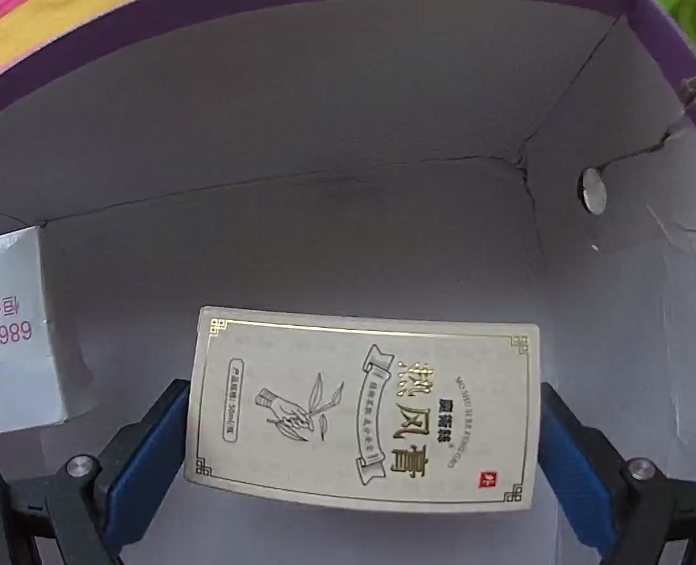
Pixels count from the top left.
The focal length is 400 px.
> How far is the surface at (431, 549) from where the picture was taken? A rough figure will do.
About 16 cm.
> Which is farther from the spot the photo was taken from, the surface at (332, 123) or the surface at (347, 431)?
The surface at (332, 123).
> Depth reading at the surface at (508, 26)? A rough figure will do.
About 9 cm.
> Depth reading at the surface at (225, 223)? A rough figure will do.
About 18 cm.
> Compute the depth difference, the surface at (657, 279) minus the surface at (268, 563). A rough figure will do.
About -6 cm.
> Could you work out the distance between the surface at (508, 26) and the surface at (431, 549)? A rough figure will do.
About 21 cm.
